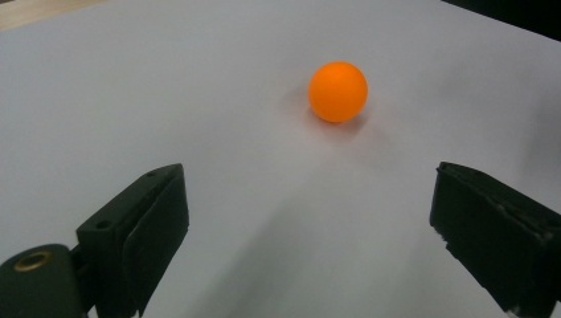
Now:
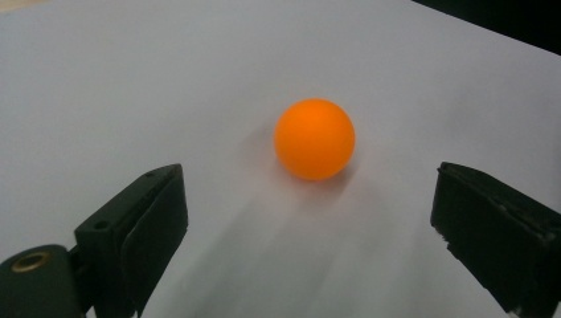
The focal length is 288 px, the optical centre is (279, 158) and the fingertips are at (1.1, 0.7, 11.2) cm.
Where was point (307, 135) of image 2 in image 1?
[333, 87]
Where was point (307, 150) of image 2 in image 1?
[333, 97]
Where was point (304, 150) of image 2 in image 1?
[331, 97]
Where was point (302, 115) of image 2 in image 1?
[329, 73]
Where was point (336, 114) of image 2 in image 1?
[354, 73]
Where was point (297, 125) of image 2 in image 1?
[325, 80]
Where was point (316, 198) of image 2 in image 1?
[338, 136]
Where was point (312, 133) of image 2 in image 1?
[337, 85]
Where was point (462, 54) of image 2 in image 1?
[460, 37]
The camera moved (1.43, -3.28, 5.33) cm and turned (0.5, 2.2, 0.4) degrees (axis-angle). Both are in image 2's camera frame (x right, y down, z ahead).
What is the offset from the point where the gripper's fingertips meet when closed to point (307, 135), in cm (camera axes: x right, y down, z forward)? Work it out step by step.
In image 1: (333, 87)
Lens distortion: small
With the camera's turn undone = (333, 87) rotated by (-0.5, -2.2, -0.4) degrees = (321, 90)
Disparity in y = 90 - 135 = -45 px
Pixels from centre = 90 - 158 = -68 px
Depth = (focal length × move down - pixels from centre × move ahead) / disparity = (288 × (-3.28) - (-68) × 5.33) / (-45) = (-944.64 - (-362.44)) / (-45) = -582.2 / (-45) = 12.9 cm
Right of the camera = (x - centre x) × depth / focal length = (307 - 279) × 12.9 / 288 = 1.3 cm
Down from the camera = (y - centre y) × depth / focal length = (135 - 158) × 12.9 / 288 = -1.0 cm
Offset = (right, down, depth) - fingertips = (1.3, -1.0, 12.9) - (1.1, 0.7, 11.2) = (0.2, -1.7, 1.7) cm
Is that point where the fingertips would close? no
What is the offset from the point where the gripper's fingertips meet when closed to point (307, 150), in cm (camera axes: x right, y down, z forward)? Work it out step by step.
In image 1: (333, 97)
Lens distortion: small
With the camera's turn undone = (333, 97) rotated by (-0.5, -2.2, -0.4) degrees = (321, 100)
Disparity in y = 100 - 150 = -50 px
Pixels from centre = 100 - 158 = -58 px
Depth = (focal length × move down - pixels from centre × move ahead) / disparity = (288 × (-3.28) - (-58) × 5.33) / (-50) = (-944.64 - (-309.14)) / (-50) = -635.5 / (-50) = 12.7 cm
Right of the camera = (x - centre x) × depth / focal length = (307 - 279) × 12.7 / 288 = 1.2 cm
Down from the camera = (y - centre y) × depth / focal length = (150 - 158) × 12.7 / 288 = -0.4 cm
Offset = (right, down, depth) - fingertips = (1.2, -0.4, 12.7) - (1.1, 0.7, 11.2) = (0.1, -1.1, 1.5) cm
Is that point where the fingertips would close? no
